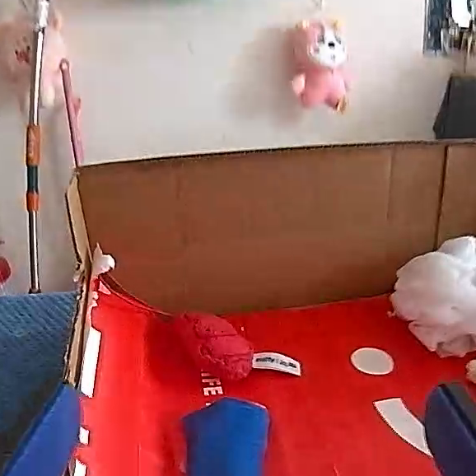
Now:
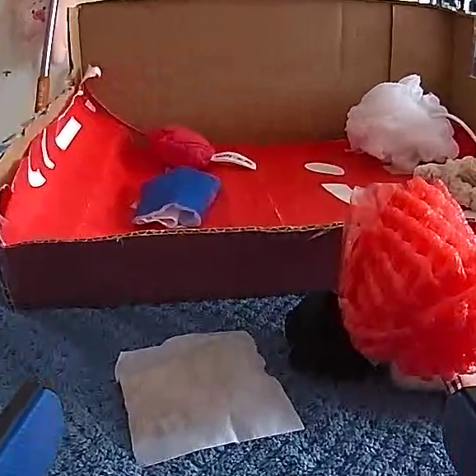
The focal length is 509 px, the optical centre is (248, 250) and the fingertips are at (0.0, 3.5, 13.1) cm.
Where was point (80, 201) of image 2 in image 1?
[125, 473]
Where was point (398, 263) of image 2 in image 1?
out of view
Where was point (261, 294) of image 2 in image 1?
out of view
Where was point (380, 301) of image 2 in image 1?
out of view
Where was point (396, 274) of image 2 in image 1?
out of view
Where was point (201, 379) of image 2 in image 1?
out of view
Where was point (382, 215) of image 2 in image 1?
out of view
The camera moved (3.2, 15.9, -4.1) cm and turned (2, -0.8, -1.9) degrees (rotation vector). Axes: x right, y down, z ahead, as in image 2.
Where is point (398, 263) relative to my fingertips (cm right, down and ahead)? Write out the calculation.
Match in image 1: out of view, so can't triangulate
Depth by eye ≈ 15.2 cm
Right of the camera = (x - centre x) · depth / focal length = (398 - 248) · 15.2 / 509 = 4.5 cm
Down from the camera = (y - centre y) · depth / focal length = (263 - 250) · 15.2 / 509 = 0.4 cm
From the fingertips = (right, down, depth) - fingertips = (4.5, 0.4, 15.2) - (0.0, 3.5, 13.1) = (4.5, -3.1, 2.1) cm
Between the fingers? no
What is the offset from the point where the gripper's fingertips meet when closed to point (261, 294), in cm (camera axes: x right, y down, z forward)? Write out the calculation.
Match in image 1: out of view, so can't triangulate
Depth by eye ≈ 22.9 cm
Right of the camera = (x - centre x) · depth / focal length = (261 - 248) · 22.9 / 509 = 0.6 cm
Down from the camera = (y - centre y) · depth / focal length = (294 - 250) · 22.9 / 509 = 2.0 cm
From the fingertips = (right, down, depth) - fingertips = (0.6, 2.0, 22.9) - (0.0, 3.5, 13.1) = (0.6, -1.5, 9.8) cm
Between the fingers? no
